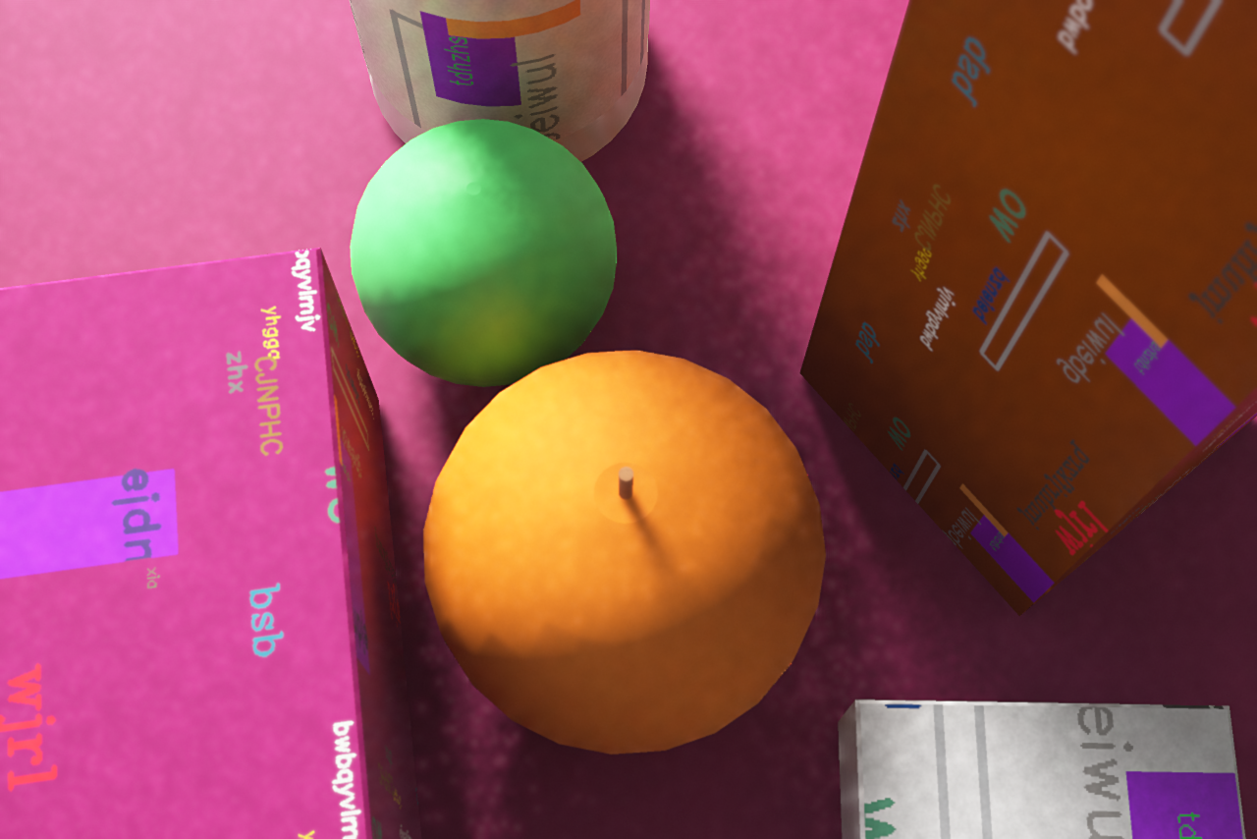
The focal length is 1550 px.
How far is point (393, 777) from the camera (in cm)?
28.2
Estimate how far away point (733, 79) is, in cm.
38.3
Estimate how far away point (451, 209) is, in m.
0.306
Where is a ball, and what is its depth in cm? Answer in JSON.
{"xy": [483, 252], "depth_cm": 30.5}
